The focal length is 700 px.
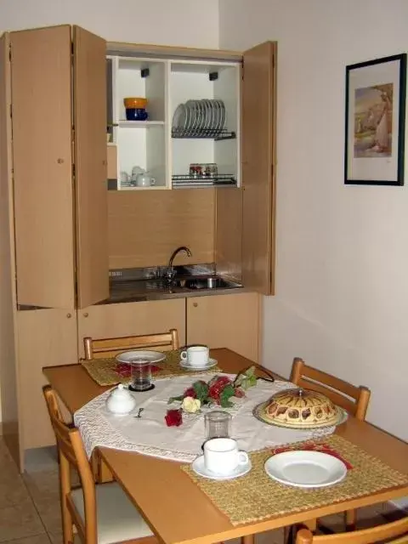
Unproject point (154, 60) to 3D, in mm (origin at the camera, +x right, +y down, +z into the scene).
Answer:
(-270, -1147, 3818)

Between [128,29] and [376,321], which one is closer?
[376,321]

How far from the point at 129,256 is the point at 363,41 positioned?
1.95m

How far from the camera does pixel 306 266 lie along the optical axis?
3.53m

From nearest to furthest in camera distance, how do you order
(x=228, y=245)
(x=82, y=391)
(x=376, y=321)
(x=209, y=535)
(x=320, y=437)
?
1. (x=209, y=535)
2. (x=320, y=437)
3. (x=82, y=391)
4. (x=376, y=321)
5. (x=228, y=245)

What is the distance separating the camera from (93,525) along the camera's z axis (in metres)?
2.12

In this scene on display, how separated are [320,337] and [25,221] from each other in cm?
154

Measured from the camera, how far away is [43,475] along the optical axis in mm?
3549

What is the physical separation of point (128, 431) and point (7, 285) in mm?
1737

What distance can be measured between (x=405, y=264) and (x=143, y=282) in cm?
189

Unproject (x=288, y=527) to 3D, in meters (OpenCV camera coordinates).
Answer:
(0.31, 0.93, 2.56)

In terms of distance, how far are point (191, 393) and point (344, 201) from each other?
130cm

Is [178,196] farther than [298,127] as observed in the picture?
Yes

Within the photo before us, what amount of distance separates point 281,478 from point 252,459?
144 millimetres

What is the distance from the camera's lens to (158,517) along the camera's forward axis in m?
1.60

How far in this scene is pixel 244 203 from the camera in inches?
158

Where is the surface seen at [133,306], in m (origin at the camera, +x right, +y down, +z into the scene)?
(-0.37, 0.18, 3.71)

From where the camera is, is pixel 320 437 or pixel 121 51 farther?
pixel 121 51

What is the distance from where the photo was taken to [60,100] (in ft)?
10.8

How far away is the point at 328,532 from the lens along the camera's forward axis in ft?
9.16

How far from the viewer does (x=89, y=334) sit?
143 inches

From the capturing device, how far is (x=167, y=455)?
192cm

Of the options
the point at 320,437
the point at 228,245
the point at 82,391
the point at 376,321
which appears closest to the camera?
the point at 320,437
